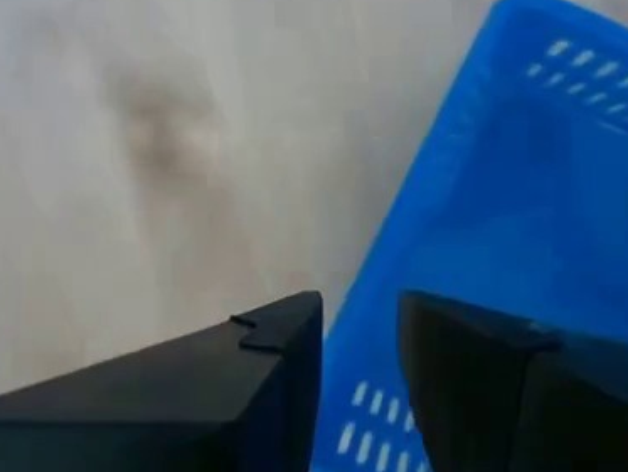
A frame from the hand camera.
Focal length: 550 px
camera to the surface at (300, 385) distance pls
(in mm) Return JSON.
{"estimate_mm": 74}
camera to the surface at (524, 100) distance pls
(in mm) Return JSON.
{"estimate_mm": 204}
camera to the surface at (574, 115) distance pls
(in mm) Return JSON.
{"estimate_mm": 202}
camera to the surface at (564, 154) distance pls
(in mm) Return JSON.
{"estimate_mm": 205}
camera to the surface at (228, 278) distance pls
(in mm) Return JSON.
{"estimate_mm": 241}
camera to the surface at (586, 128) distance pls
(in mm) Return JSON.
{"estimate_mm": 203}
